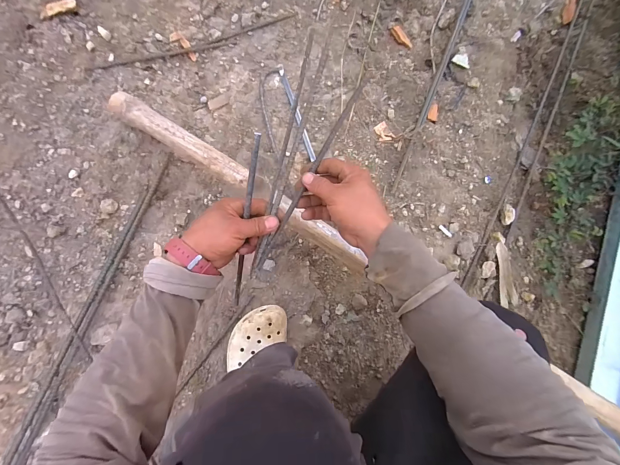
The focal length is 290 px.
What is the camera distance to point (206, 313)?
0.569 metres

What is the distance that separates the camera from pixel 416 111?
724 mm

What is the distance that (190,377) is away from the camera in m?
0.540

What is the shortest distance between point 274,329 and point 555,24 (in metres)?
1.185

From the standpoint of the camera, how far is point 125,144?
1.884 ft

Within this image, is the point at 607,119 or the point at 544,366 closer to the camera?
the point at 544,366

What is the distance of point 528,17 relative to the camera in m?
0.794

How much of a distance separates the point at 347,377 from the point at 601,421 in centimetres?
46.1

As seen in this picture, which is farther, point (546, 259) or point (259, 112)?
point (546, 259)

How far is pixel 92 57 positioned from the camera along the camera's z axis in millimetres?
579

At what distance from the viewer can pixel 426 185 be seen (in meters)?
0.697

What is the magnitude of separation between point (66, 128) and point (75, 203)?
0.149 m

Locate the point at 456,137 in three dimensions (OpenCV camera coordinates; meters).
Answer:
(0.378, -0.246, 0.737)

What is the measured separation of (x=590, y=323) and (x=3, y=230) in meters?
1.214

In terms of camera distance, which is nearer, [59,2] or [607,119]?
[59,2]

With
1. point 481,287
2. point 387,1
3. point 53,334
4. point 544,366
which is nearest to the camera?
point 544,366

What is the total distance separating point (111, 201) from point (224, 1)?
523 millimetres

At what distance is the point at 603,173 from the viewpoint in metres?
0.700

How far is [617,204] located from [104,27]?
3.978 ft

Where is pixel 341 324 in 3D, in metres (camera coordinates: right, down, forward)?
(0.071, 0.206, 0.642)

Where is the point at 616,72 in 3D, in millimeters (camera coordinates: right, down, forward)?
(791, -412, 738)

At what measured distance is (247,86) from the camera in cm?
65.0

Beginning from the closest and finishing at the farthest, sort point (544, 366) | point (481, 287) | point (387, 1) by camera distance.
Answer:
point (544, 366) < point (481, 287) < point (387, 1)
